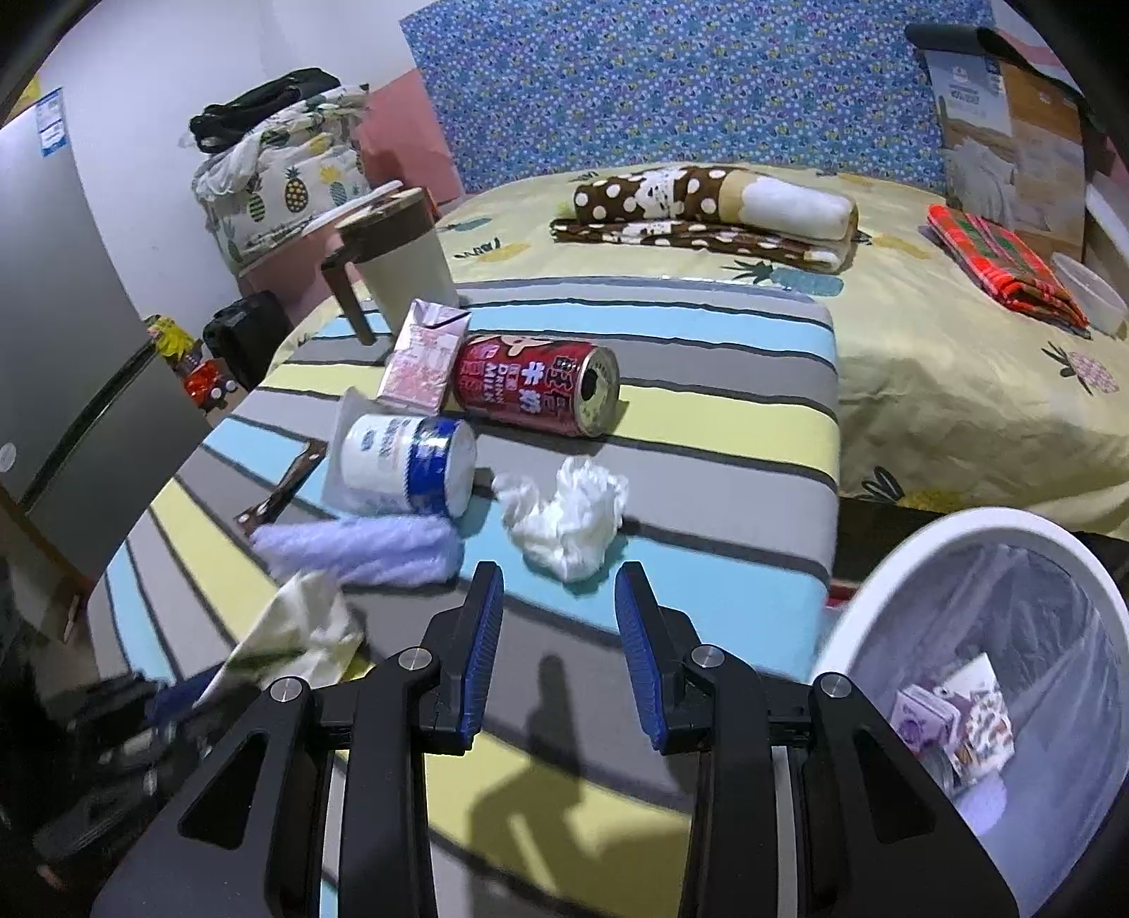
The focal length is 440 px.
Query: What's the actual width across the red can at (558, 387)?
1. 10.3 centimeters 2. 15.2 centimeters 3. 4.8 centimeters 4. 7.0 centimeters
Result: 3
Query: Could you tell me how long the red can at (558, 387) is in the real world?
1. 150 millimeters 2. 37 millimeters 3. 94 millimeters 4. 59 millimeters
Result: 3
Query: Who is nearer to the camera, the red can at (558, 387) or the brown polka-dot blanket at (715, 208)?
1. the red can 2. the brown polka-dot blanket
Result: 1
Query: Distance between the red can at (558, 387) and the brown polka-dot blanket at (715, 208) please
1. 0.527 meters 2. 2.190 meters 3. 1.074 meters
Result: 1
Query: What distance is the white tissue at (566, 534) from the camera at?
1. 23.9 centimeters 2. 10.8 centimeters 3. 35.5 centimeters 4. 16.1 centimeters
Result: 4
